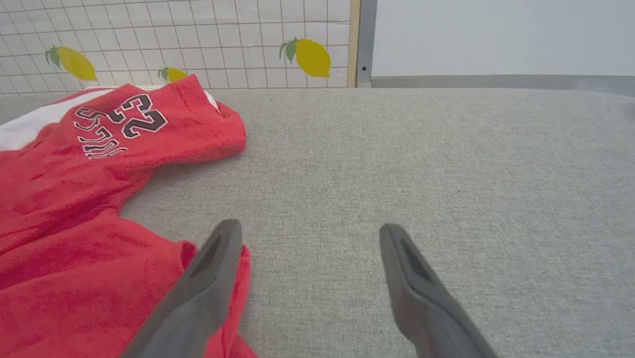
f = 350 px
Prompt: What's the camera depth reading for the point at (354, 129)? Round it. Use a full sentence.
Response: Along the camera's viewing axis, the point at (354, 129) is 29 cm out.

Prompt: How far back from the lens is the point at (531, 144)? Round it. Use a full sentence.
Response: Judging by eye, the point at (531, 144) is 27 cm from the camera.

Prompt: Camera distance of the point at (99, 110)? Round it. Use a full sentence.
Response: The distance between the lens and the point at (99, 110) is 24 cm.

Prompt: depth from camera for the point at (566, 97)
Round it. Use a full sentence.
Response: Measured from the camera, the point at (566, 97) is 35 cm away.

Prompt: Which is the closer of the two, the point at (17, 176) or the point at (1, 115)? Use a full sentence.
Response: Checking the point at (17, 176) against the point at (1, 115), the one with less depth is the point at (17, 176).

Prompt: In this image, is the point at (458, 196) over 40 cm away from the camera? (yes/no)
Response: no

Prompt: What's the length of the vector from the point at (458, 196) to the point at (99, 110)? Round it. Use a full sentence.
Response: The point at (99, 110) lies at a distance from the point at (458, 196) of about 25 cm.

